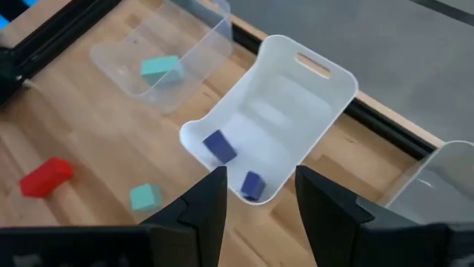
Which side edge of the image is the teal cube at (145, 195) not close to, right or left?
right
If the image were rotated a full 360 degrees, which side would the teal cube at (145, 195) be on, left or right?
left
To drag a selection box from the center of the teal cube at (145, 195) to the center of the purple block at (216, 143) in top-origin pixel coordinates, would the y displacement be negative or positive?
negative
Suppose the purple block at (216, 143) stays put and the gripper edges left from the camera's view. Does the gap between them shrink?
yes
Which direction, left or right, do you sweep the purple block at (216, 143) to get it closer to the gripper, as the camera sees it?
right
